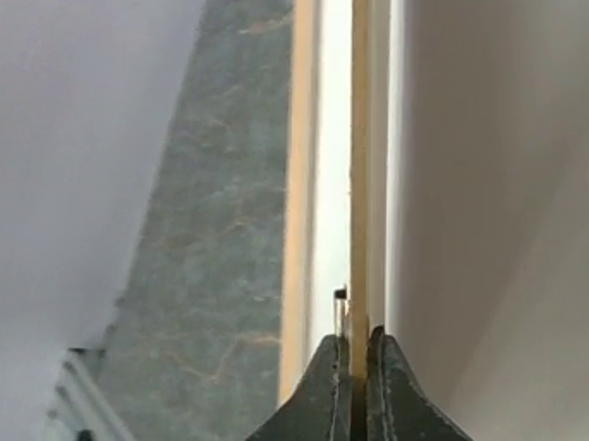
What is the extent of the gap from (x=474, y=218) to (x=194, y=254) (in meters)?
0.307

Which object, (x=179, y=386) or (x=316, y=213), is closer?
(x=316, y=213)

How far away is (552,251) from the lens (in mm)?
348

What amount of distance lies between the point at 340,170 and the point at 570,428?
0.747 ft

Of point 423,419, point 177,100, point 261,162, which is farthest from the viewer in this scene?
point 177,100

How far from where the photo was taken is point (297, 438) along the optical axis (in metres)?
0.089

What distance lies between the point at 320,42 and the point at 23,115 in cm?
33.8

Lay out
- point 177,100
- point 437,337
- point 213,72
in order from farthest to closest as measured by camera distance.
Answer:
point 177,100, point 213,72, point 437,337

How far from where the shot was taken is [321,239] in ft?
1.592

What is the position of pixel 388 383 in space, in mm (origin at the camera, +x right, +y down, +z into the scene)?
(14, 24, 109)

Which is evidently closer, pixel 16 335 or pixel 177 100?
pixel 177 100

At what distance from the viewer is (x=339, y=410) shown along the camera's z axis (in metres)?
0.100

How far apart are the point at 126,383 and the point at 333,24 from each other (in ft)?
1.250

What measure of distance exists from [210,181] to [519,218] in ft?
1.083

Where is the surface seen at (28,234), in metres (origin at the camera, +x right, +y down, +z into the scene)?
(-0.261, 0.015, 0.764)

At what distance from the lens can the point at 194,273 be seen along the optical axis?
0.632m

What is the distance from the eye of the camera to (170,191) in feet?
2.285

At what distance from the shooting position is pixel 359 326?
0.134 meters

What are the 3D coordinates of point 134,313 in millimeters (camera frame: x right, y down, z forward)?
(-148, 88, 711)

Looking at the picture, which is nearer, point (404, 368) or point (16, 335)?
point (404, 368)

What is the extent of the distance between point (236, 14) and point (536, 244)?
1.292 ft

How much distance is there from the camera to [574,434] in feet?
1.039

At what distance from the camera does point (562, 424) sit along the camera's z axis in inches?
12.71
